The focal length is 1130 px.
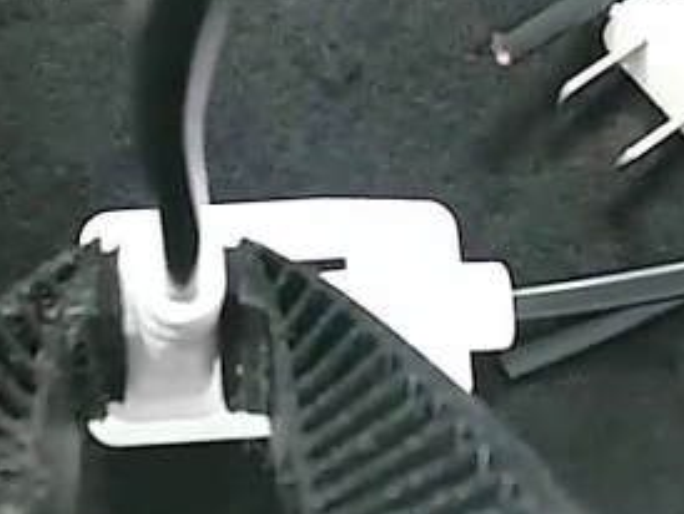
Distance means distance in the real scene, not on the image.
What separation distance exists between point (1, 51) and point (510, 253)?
0.080 meters

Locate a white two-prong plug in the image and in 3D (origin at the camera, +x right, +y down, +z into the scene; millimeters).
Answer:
[163,350], at (-19, 10, 124)

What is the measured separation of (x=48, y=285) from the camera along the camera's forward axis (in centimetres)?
11.5

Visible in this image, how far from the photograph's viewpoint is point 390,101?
165mm

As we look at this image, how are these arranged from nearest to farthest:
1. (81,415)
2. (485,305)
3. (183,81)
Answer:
(183,81) < (81,415) < (485,305)

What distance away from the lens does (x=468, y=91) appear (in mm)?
166

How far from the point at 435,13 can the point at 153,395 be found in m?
0.075

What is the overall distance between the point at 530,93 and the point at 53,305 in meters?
0.083

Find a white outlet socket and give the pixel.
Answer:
(333,265)

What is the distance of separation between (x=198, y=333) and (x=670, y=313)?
0.073 meters

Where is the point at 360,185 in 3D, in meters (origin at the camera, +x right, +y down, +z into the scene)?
(0.003, -0.010, 0.163)

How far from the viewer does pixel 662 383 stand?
0.530 ft

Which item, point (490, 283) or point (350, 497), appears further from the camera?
point (490, 283)

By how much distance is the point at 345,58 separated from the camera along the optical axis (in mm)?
166

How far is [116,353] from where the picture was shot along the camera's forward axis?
121mm

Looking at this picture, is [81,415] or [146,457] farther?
[146,457]

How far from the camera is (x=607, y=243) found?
0.538ft

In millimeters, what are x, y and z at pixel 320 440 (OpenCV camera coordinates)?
(-2, 16, 101)

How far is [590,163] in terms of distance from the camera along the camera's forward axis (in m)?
0.166
